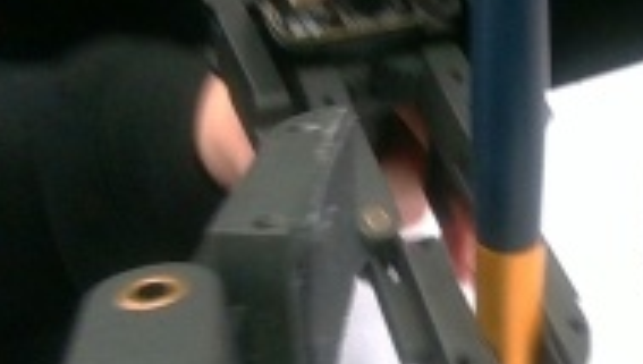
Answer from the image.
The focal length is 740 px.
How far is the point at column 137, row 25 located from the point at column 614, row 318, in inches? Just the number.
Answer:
35.6
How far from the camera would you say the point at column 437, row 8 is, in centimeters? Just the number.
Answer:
19.5
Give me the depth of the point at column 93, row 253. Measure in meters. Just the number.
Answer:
0.313
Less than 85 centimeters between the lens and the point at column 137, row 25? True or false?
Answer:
False
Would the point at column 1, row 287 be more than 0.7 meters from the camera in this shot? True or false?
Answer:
False
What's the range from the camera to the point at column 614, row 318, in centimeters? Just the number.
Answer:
31.7
